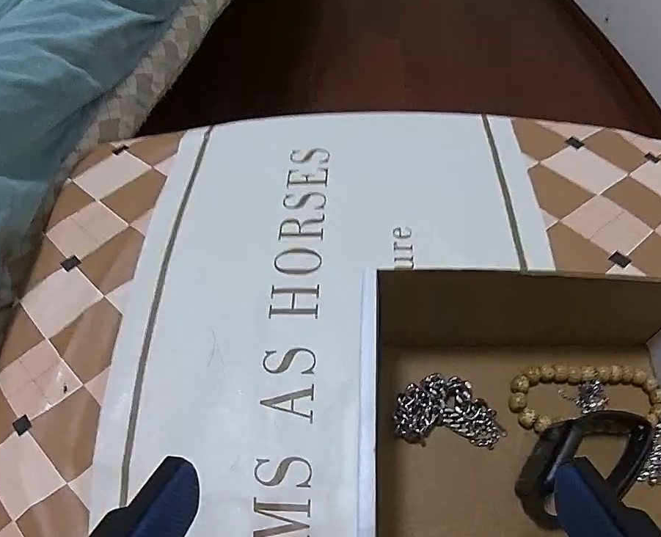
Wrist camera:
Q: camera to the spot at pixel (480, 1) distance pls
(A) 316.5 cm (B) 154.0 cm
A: B
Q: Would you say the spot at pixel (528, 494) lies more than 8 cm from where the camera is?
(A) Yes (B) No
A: A
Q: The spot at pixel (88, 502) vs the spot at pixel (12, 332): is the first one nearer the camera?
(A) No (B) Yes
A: B
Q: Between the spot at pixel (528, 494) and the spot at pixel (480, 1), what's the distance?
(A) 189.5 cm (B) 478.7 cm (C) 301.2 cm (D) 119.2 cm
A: A
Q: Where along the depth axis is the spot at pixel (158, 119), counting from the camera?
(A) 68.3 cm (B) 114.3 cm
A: B
